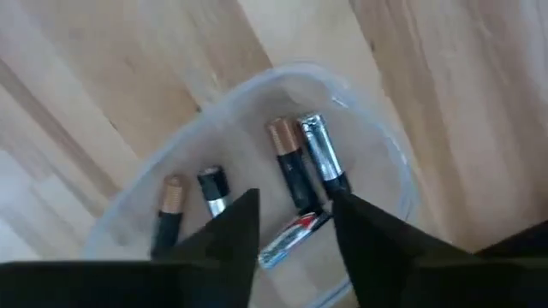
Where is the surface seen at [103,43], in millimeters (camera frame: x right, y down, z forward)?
(-80, -53, 132)

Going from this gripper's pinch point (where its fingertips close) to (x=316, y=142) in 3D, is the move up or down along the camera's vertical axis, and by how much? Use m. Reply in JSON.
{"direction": "up", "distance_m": 0.025}

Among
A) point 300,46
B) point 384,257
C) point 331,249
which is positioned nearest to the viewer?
point 384,257

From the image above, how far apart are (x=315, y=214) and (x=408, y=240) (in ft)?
0.308

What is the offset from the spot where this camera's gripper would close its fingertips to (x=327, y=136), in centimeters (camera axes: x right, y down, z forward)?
(1.9, -2.8, 3.6)

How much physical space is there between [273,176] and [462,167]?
0.117 m

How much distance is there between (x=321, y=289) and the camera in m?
0.177

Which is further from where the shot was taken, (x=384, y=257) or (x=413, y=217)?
(x=413, y=217)

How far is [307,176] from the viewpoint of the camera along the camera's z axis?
15.2 cm

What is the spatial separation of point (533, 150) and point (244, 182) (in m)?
0.176

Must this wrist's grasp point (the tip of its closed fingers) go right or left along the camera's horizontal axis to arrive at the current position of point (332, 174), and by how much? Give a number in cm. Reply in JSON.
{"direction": "right", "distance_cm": 2.3}

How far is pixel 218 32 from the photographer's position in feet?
0.451

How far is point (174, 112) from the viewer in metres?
0.145

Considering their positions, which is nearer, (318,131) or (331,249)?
(318,131)

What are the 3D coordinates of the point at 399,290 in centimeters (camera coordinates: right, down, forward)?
(2.9, 3.1, 6.2)

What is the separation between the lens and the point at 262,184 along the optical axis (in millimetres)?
158

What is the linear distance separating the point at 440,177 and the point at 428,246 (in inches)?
5.09

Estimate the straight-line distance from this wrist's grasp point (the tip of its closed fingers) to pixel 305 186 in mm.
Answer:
44

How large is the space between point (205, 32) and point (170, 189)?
0.279 ft

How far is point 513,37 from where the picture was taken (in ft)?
0.473

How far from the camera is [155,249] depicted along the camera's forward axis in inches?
6.26

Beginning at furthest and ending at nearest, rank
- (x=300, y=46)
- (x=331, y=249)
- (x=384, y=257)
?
(x=331, y=249)
(x=300, y=46)
(x=384, y=257)

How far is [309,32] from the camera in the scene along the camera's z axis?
14.0cm

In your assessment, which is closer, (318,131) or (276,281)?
(318,131)

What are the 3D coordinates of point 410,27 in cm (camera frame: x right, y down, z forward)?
(7.3, -6.6, 14.3)

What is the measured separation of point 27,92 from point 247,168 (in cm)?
11.5

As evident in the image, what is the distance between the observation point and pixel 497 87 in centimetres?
15.4
